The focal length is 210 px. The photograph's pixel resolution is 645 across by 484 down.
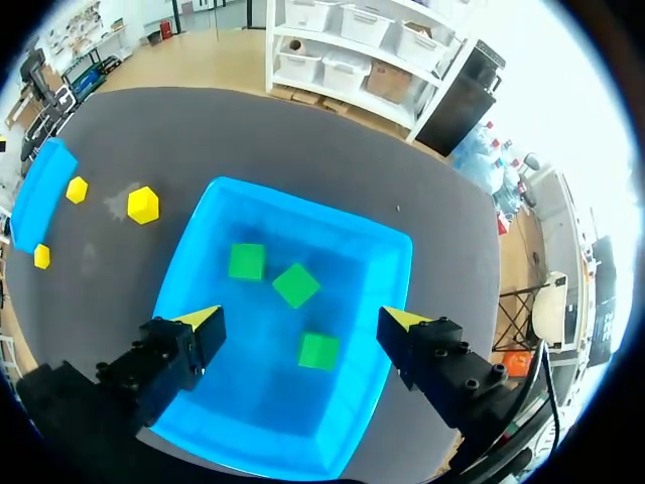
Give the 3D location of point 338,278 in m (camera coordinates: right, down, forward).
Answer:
(0.027, 0.042, 0.204)

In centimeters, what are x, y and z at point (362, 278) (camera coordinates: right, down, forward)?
(5.2, 4.3, 20.5)

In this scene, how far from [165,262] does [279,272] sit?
129 mm

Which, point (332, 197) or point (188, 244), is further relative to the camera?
point (332, 197)

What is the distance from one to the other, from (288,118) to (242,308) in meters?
0.260

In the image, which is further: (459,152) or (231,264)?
(459,152)

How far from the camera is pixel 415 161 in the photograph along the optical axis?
0.280 meters

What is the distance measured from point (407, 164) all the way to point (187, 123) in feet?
1.122

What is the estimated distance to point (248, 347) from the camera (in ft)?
0.572

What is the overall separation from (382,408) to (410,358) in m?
0.176

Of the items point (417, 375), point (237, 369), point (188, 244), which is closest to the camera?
point (417, 375)

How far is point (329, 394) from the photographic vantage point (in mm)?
164

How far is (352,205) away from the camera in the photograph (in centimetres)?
24.1

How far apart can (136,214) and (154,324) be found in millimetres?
190

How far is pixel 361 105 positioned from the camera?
1.172 m

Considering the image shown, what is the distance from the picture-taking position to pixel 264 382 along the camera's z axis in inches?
6.45

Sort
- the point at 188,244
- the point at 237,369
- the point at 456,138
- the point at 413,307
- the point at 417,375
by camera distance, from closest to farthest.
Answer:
the point at 417,375, the point at 188,244, the point at 237,369, the point at 413,307, the point at 456,138

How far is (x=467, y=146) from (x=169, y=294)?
163.3cm

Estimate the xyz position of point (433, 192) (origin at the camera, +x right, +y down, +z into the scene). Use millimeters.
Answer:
(178, -63, 266)

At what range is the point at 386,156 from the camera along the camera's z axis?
274 millimetres

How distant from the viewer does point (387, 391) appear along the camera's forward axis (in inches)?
6.86

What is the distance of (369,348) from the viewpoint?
0.147 m

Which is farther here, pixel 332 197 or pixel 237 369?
pixel 332 197
